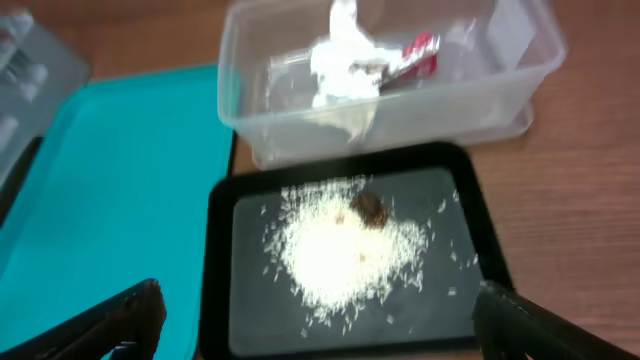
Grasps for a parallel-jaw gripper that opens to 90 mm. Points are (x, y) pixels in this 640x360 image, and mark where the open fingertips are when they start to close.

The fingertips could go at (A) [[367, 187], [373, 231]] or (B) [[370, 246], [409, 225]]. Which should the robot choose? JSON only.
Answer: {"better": "A", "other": "misses"}

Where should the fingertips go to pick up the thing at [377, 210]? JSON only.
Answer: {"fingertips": [[340, 211], [397, 205]]}

